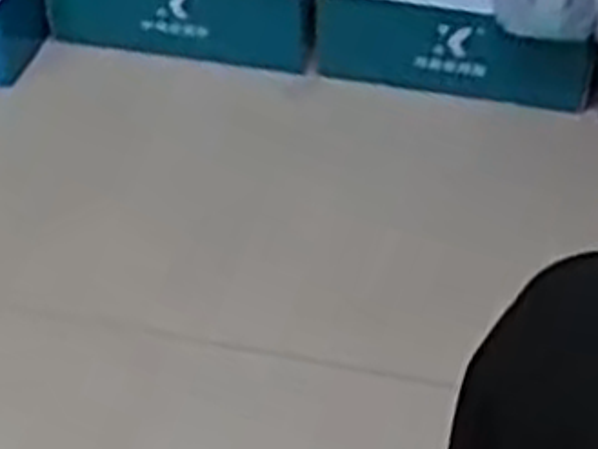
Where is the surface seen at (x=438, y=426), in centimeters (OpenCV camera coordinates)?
(13.4, 19.3, 129.9)

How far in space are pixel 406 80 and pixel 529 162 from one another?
17.5cm

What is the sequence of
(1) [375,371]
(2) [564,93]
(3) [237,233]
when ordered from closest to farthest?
1. (1) [375,371]
2. (2) [564,93]
3. (3) [237,233]

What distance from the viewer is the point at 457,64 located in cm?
155.6

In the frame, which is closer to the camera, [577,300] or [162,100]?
[577,300]

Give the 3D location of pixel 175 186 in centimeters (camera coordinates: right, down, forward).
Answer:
(-15.0, -4.7, 167.4)

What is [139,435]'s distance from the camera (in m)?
1.402

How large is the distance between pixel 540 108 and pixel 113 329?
0.561 meters

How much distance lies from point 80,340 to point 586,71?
61.8cm

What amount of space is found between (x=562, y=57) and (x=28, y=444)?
2.308 ft

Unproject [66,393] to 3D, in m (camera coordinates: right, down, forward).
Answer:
(-0.233, 0.169, 1.385)

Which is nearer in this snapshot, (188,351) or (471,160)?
(188,351)

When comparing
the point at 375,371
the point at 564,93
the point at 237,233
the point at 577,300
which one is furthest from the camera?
the point at 237,233

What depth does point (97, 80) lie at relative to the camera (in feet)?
5.276

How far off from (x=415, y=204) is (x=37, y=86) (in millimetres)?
467

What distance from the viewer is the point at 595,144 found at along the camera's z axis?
154.3 centimetres

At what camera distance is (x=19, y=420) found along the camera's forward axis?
141.6cm

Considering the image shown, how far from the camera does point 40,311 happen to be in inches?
52.26

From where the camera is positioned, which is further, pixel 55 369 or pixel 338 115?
pixel 338 115

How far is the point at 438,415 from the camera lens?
1294 millimetres

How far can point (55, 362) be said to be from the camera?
136.5cm

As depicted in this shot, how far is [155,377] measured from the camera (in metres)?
1.353

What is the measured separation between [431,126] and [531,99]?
12.7cm
